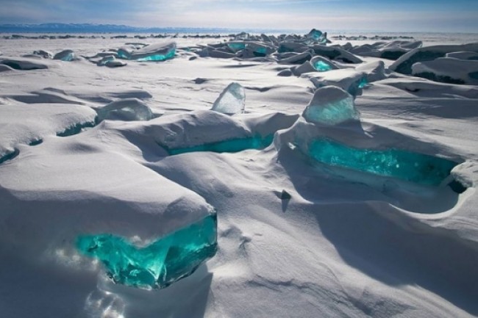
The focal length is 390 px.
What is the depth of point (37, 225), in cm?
173.5
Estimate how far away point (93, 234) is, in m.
1.69
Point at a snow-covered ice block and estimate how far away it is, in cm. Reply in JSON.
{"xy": [99, 213], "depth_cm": 171.0}
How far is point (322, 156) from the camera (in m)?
2.71
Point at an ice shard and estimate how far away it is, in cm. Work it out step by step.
Position in the image: (383, 161)
Edge pixels: (308, 148), (449, 173)
Size in pixels = √((449 − 308)² + (173 − 148)²) = 143 px
True size ≈ 95.6 cm
Distance from the camera = focal length × true size ÷ size in pixels = 390 × 95.6 ÷ 143 = 260.7 cm
